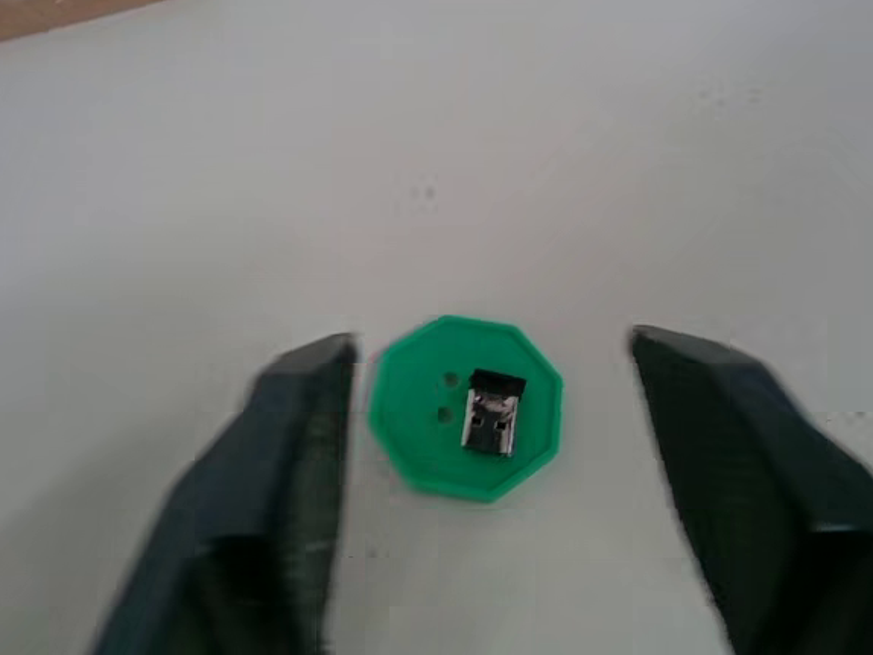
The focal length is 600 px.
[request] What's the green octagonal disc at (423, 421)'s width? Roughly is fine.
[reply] About 5 cm across.
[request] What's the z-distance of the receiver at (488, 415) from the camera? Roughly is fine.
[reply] About 14 cm.
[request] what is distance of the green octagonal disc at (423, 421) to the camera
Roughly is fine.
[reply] The depth is 14 cm.
